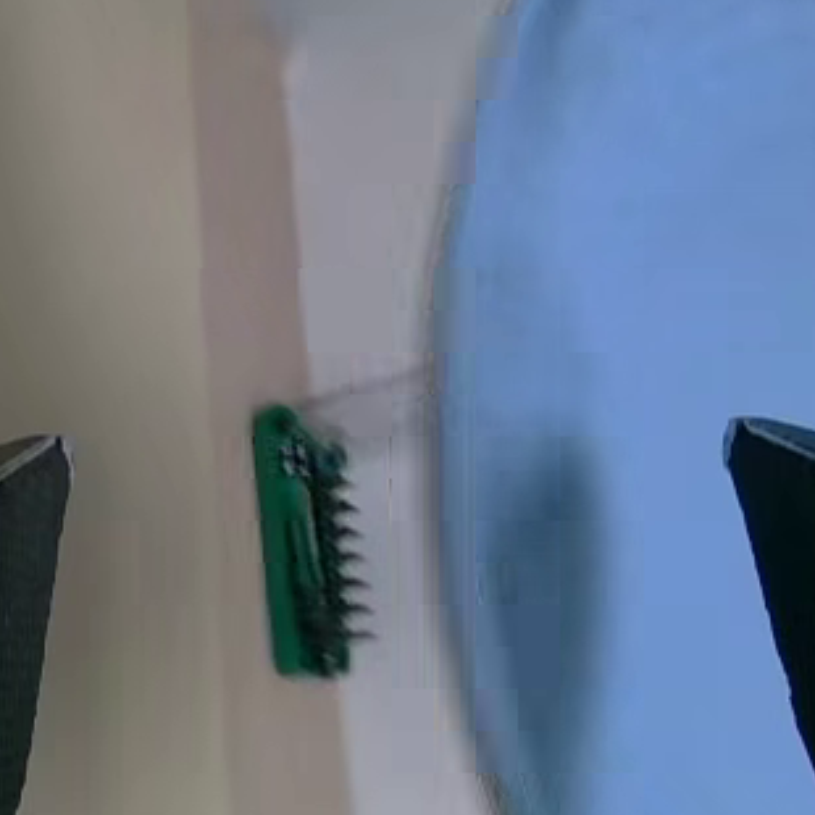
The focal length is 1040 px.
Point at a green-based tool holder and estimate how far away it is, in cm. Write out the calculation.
Position in the image: (311, 553)
Endpoints: (297, 416), (324, 677)
Span in pixels = √((324 - 297)² + (677 - 416)²) = 262 px
Physical span ≈ 15.3 cm
Distance from the camera = focal length × physical span / span in pixels = 1040 × 15.3 / 262 = 60.7 cm
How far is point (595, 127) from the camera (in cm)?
12.2
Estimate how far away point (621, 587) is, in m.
0.115
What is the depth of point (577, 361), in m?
0.115
